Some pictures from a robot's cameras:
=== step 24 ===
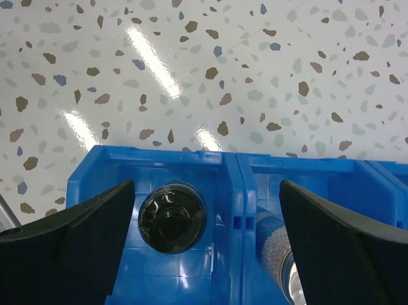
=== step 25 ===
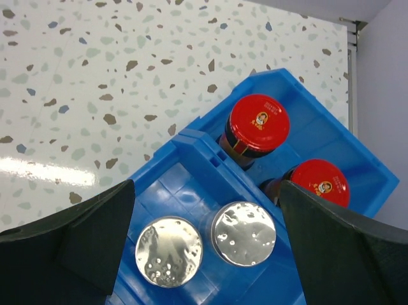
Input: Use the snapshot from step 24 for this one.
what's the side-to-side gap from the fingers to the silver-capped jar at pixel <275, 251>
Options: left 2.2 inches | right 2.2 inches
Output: right 2.2 inches
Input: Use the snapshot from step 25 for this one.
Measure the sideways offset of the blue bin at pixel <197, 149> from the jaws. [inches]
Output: left 0.4 inches
